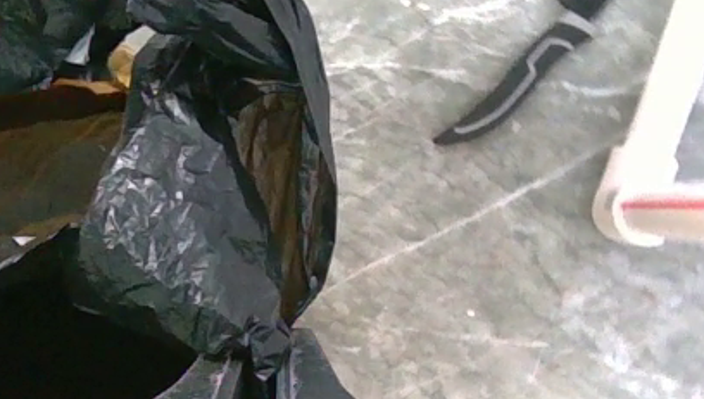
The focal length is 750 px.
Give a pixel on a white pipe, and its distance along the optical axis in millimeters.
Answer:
[692,26], 408 millimeters

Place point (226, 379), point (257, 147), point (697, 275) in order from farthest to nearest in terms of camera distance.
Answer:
point (697, 275), point (257, 147), point (226, 379)

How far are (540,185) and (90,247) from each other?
351 millimetres

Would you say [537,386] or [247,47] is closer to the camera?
[247,47]

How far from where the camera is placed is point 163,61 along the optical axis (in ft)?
0.40

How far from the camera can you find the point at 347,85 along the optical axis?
43.2cm

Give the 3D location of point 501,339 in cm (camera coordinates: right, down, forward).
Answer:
(8.5, 8.1, 43.2)

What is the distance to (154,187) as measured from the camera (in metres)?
0.12

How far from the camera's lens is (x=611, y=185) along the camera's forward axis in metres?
0.41

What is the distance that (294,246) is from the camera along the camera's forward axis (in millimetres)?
137

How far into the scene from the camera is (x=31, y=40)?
0.385 ft

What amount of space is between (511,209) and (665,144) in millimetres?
85

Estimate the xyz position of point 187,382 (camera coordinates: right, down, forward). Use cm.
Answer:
(-2.4, 2.7, 10.6)

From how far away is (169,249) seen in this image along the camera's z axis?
11.4 cm

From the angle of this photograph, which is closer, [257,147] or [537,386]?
[257,147]

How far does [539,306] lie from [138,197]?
13.86 inches

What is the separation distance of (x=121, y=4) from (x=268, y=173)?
3.8cm

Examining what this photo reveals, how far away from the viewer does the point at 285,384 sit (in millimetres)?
109
